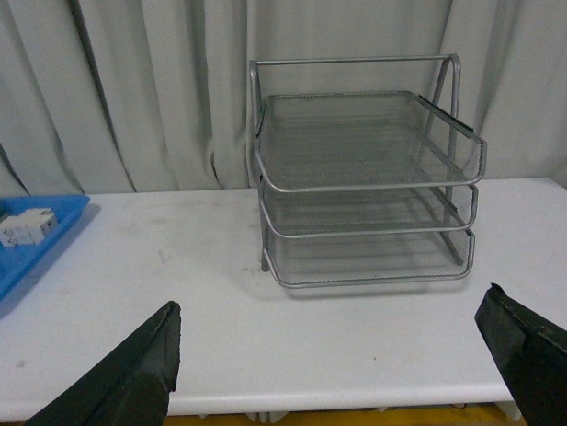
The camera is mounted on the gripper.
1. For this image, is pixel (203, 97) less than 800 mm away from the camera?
yes
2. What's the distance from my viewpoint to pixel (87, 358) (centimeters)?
41.1 cm
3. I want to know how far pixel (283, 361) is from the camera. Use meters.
0.399 m
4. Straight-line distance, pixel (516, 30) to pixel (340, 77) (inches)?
11.1 in
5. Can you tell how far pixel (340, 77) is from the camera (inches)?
25.8 in
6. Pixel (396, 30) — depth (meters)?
0.611 m
